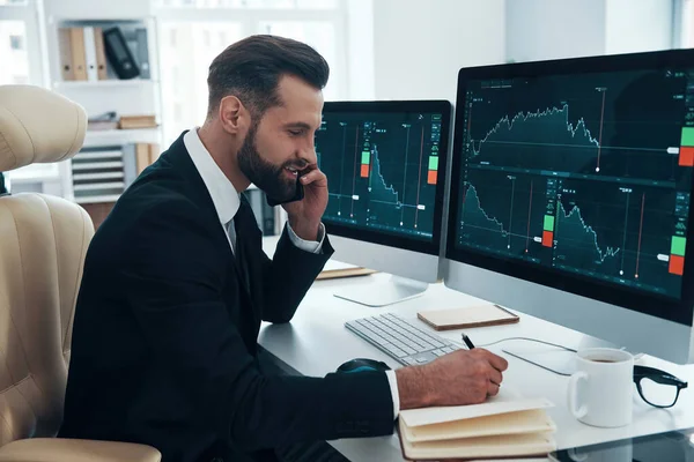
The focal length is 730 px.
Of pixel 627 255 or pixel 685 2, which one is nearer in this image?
pixel 627 255

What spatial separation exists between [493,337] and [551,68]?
1.76ft

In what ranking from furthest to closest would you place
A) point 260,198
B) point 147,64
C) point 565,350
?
point 147,64 > point 260,198 > point 565,350

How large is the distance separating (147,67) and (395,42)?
1.62m

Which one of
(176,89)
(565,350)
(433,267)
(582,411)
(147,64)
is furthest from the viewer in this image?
(176,89)

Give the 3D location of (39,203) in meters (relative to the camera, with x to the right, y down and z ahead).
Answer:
(-0.60, -0.05, 1.42)

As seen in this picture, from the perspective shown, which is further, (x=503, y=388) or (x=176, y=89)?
(x=176, y=89)

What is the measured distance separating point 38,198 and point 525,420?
102 centimetres

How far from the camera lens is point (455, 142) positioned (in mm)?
1519

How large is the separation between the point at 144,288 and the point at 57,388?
0.49 m

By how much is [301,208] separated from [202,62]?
131 inches

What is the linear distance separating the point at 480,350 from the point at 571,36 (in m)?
3.72

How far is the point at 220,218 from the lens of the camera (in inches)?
50.9

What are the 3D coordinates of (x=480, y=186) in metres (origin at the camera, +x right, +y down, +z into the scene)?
(0.27, -0.09, 1.44)

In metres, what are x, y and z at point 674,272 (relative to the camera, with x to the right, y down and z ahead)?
(0.48, 0.06, 1.05)

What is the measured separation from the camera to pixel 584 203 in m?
1.20

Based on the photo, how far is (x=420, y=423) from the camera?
3.08 ft

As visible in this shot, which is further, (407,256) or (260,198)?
(260,198)

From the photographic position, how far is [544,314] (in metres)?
1.29

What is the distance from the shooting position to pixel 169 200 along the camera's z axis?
115 centimetres

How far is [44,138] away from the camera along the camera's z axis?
1.37 metres

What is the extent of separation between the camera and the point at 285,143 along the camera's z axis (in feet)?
4.35

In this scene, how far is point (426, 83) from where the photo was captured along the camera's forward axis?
482cm
